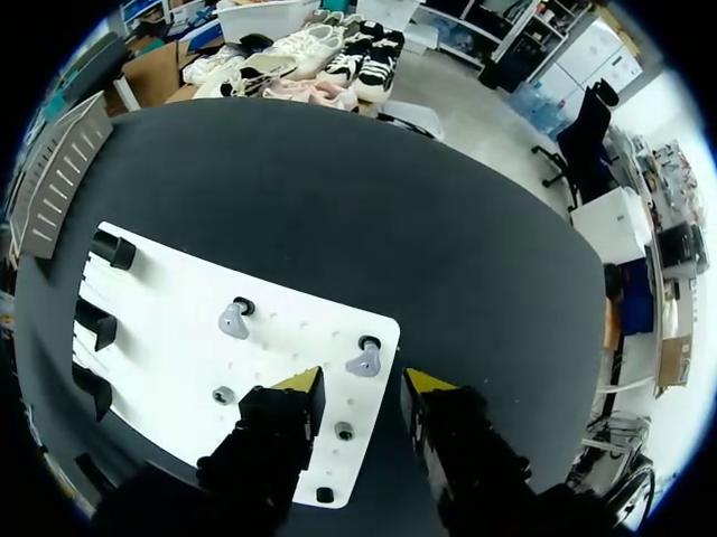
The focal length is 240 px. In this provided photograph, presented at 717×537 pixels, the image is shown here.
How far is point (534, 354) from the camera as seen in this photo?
0.180 meters

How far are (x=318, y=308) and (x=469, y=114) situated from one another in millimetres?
2014

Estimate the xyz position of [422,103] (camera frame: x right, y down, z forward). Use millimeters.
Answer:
(422, -1267, 1297)

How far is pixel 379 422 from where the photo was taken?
0.144 metres

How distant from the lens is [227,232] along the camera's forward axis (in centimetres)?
14.9

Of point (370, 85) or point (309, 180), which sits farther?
point (370, 85)

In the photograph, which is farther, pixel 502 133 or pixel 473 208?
pixel 502 133

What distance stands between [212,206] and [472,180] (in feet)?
0.767

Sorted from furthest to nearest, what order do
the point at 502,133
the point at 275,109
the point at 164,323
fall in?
the point at 502,133 > the point at 275,109 > the point at 164,323

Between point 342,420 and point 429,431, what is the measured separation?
0.276 feet

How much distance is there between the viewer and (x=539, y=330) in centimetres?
18.6

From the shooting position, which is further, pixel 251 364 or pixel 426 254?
pixel 426 254

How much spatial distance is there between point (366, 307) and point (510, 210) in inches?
7.18

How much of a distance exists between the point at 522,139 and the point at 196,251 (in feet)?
7.886

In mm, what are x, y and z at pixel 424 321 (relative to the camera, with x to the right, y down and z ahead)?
(43, 29, 164)

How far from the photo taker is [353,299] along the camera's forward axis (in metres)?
0.158

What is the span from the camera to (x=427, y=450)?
0.065m

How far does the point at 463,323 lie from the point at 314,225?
0.438 feet

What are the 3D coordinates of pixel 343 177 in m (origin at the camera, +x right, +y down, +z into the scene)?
(-0.016, -0.082, 0.173)

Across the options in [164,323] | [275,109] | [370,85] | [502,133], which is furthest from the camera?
[502,133]

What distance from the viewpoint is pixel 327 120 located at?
0.184 meters

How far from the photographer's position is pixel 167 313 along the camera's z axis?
12.2 cm

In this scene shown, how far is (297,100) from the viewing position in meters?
0.370
